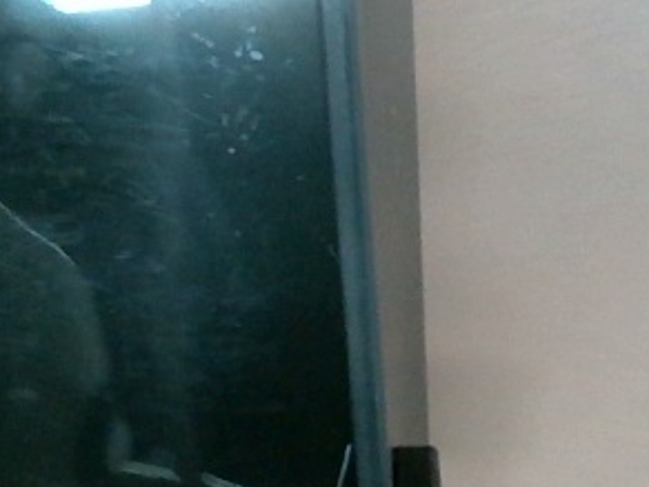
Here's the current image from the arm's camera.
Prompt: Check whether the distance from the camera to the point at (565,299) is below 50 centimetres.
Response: Yes.

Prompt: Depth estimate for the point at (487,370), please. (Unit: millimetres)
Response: Maybe 244 millimetres.

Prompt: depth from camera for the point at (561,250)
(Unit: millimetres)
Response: Looks like 232 millimetres.

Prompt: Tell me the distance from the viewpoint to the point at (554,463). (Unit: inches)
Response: I'd say 9.7 inches.

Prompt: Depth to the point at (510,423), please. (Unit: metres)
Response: Depth: 0.247 metres.

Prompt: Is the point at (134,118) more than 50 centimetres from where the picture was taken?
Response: No.

